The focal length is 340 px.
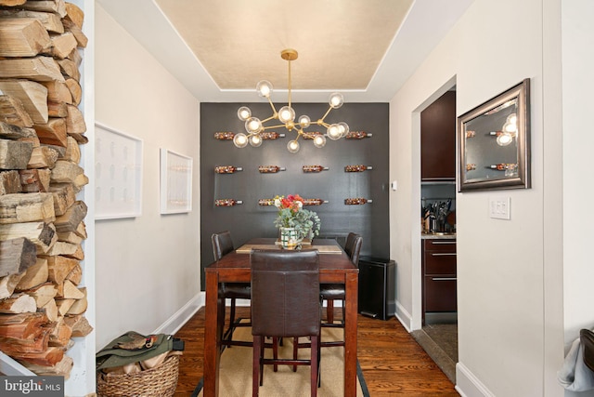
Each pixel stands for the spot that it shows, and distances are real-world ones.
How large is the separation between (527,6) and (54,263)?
7.59 feet

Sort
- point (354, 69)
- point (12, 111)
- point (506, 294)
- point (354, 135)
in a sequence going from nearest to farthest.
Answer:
point (12, 111) → point (506, 294) → point (354, 69) → point (354, 135)

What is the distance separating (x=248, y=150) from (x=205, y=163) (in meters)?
0.58

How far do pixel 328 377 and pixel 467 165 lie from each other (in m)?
1.82

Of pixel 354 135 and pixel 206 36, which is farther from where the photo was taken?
pixel 354 135

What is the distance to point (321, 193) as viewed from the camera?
14.3ft

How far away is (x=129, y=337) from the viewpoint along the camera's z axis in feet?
7.27

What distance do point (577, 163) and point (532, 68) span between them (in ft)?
1.68

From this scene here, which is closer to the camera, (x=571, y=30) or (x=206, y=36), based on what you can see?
(x=571, y=30)

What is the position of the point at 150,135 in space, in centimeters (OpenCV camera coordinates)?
(-127, -55, 295)

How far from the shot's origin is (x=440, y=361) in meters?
2.73

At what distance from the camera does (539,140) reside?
158cm

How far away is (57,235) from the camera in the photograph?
3.83 feet

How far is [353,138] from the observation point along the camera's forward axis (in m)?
4.33

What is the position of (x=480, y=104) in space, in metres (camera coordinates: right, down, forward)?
(1.13, -0.58, 2.09)

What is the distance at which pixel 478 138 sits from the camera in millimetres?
2156

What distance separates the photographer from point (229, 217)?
4.37 m

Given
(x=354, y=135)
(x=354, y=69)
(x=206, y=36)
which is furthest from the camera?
(x=354, y=135)

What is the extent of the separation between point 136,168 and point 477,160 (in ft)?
8.09

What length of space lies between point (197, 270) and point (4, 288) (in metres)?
3.43

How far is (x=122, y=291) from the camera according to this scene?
246 centimetres

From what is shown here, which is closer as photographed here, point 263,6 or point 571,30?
point 571,30

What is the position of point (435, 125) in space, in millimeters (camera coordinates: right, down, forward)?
(1539, -803, 3770)
